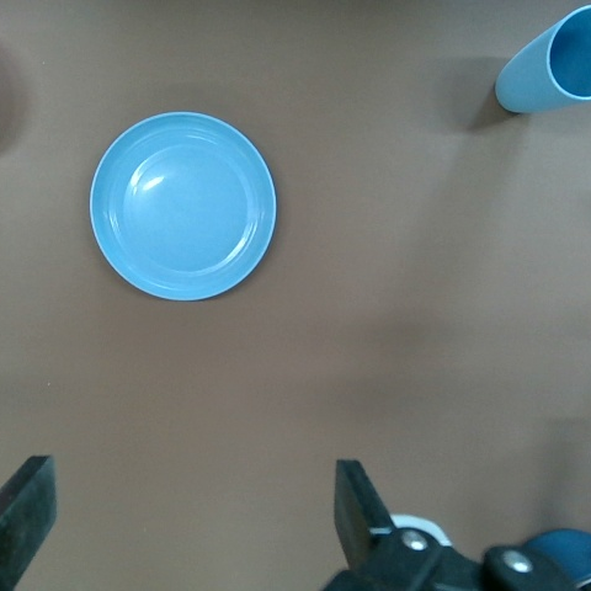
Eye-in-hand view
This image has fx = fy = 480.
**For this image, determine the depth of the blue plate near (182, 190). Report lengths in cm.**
I'd estimate 52.4cm.

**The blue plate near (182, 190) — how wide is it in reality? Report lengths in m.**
Best guess: 0.200m.

